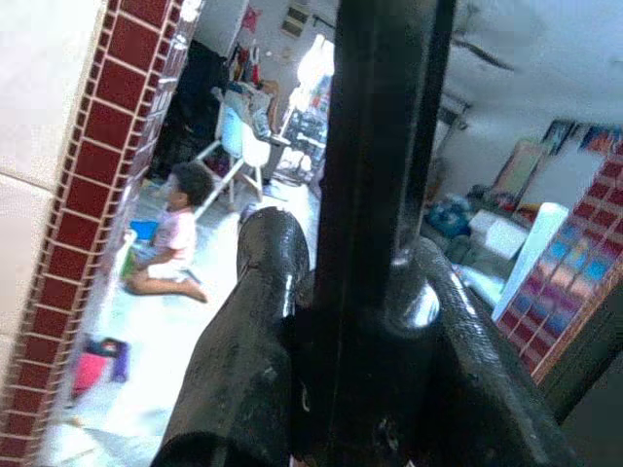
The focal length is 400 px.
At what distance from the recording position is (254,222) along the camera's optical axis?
0.316 feet

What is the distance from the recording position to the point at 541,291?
0.909 metres

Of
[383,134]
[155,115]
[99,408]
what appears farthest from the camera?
[99,408]

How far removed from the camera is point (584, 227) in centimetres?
86.9

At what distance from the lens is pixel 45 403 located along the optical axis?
621 mm

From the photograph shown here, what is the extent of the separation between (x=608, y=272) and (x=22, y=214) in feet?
3.318

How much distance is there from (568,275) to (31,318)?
1.004 m

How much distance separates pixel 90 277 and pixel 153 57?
30.8cm

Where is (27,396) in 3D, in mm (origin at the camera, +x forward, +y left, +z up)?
(612, 441, -253)

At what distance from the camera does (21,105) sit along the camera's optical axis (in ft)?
1.507

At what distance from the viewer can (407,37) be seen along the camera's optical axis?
53 millimetres

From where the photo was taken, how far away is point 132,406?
114.3 cm

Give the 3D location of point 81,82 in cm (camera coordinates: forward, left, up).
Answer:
(45.4, 26.7, 17.3)

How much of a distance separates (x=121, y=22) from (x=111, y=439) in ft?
3.359

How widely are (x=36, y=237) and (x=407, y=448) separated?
59.7 centimetres

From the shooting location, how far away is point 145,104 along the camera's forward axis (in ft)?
1.555

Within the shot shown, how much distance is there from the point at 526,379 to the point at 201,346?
48 millimetres

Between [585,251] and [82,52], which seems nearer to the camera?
[82,52]

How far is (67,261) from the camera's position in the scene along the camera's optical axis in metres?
0.534

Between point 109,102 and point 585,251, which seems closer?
point 109,102

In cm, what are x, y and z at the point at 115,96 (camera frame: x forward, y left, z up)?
(46.3, 23.2, 15.9)

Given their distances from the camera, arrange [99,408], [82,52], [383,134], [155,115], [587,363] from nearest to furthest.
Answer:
[383,134] < [82,52] < [155,115] < [587,363] < [99,408]

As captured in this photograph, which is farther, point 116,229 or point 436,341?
point 116,229
